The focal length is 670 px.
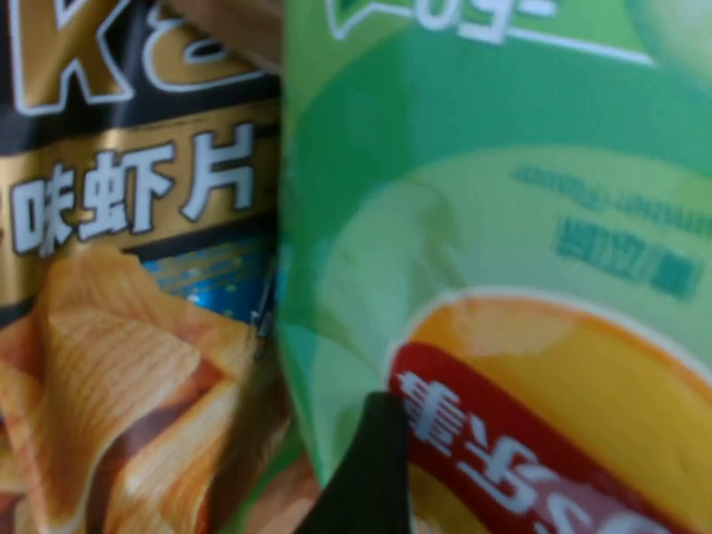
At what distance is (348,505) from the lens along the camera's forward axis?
0.262ft

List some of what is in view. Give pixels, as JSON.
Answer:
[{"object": "green snack bag", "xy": [501, 223]}, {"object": "black-and-gold shrimp chip bag", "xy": [122, 278]}]

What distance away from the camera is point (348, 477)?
85mm
